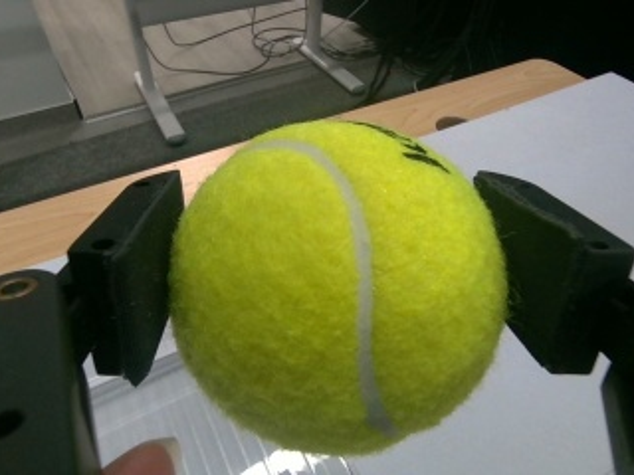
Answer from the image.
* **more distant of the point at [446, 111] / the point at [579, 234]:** the point at [446, 111]
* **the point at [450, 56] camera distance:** 149 centimeters
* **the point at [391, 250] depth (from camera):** 7 centimeters
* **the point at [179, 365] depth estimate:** 27 centimeters
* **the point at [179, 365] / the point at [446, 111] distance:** 43 centimeters
